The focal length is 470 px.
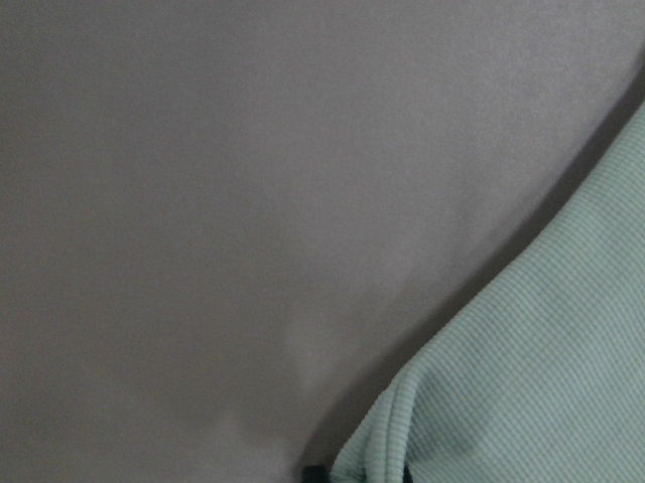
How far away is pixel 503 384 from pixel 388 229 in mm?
61

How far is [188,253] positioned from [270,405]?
0.056 metres

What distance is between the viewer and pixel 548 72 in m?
0.165

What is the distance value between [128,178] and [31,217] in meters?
0.031

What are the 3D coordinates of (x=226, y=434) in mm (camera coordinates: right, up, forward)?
(-31, -61, 150)

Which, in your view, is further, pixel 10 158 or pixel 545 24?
pixel 545 24

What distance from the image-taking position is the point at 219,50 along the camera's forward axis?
0.497ft

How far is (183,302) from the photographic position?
0.150 meters

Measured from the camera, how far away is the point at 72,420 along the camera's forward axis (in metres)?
0.145

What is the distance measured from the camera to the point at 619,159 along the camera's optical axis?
0.159 m

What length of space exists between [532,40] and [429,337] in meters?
0.110

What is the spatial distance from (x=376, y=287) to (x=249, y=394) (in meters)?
0.054

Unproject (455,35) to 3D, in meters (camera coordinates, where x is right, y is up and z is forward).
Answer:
(0.045, 0.072, 0.161)

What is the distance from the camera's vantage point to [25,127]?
0.473ft

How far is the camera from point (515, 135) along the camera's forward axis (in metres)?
0.163

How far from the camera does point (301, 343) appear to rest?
0.506 ft

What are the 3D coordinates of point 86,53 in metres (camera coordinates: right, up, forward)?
(-0.074, 0.060, 0.147)

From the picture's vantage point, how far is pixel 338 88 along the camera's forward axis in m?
0.156

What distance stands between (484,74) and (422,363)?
0.330 ft
